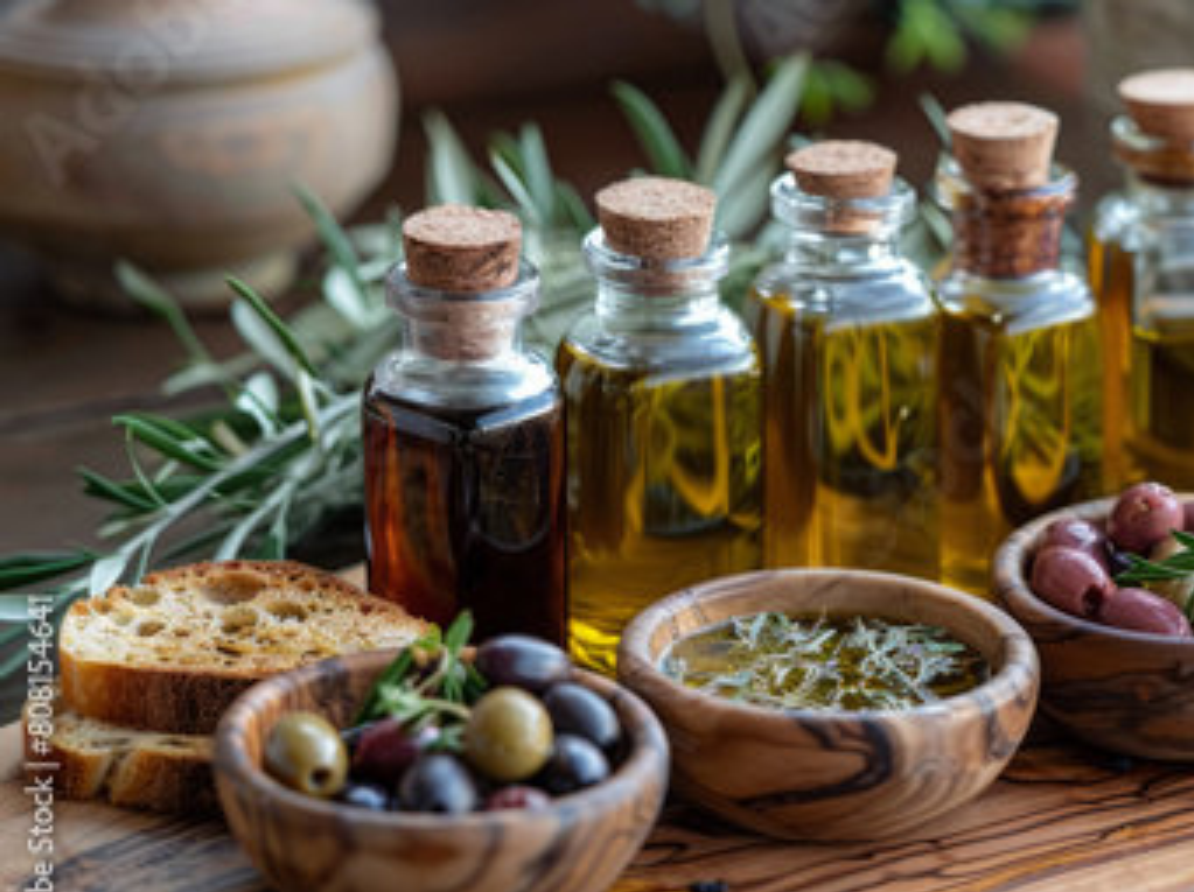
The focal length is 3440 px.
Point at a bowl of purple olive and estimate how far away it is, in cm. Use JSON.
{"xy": [442, 788], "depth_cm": 85.4}
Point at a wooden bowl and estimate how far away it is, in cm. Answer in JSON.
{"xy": [425, 844], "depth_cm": 84.3}
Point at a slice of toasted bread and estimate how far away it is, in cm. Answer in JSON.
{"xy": [211, 638], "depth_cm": 97.9}
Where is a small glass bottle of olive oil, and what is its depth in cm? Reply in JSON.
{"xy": [656, 414], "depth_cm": 99.2}
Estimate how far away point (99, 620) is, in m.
0.98
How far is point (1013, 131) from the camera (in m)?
1.03
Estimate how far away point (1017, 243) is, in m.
1.04
